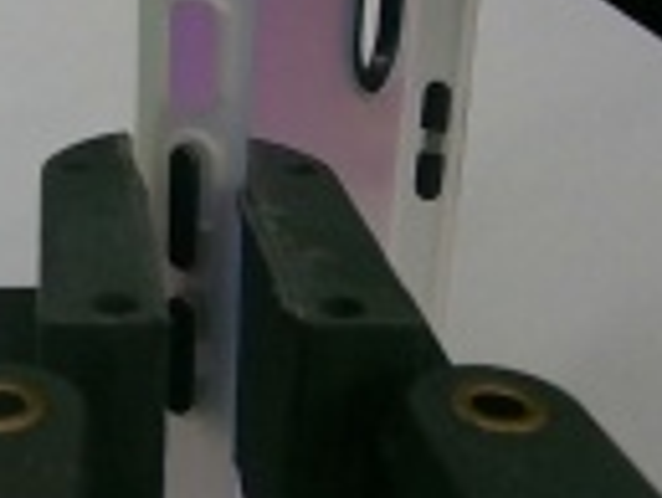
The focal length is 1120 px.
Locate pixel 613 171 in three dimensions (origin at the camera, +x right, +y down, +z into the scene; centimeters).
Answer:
(10.6, -3.1, 46.6)

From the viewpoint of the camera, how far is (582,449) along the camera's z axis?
0.07 meters

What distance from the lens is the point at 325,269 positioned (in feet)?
0.28

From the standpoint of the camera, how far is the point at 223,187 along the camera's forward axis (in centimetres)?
10.5

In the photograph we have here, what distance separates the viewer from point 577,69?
513 mm

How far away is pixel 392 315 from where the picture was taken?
0.08m

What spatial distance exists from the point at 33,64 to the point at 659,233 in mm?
240

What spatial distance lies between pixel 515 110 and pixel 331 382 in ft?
1.32

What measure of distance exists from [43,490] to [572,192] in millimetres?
398

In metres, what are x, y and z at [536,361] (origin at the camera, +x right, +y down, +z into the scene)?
(0.061, 0.034, 0.373)

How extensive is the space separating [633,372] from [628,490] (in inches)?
13.02

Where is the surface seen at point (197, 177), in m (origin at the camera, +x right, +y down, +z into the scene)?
(-0.013, -0.007, 0.105)

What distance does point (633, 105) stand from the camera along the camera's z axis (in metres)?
0.51

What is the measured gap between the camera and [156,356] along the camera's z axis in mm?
80

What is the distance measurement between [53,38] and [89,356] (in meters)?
0.32

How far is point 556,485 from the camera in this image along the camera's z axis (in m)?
0.07

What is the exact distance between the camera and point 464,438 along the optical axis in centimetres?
7.3
